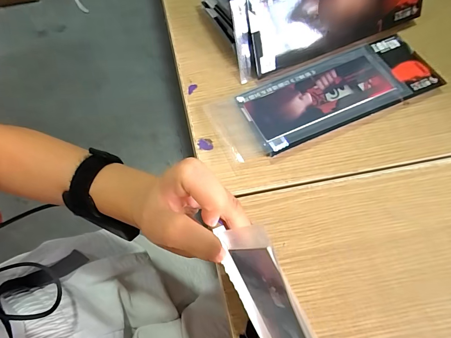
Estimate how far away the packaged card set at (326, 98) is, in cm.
29.4
